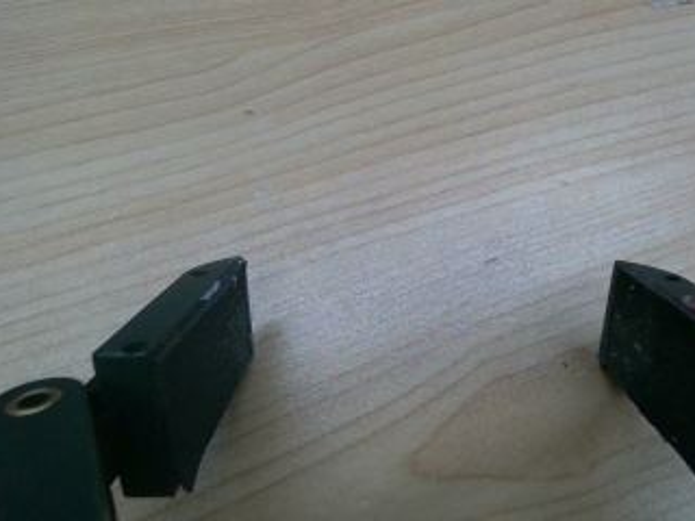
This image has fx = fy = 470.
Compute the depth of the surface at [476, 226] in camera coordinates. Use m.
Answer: Estimated at 0.123 metres.
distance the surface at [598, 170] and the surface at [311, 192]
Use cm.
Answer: Straight line: 8.1 centimetres.
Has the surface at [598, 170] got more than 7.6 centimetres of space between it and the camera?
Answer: Yes
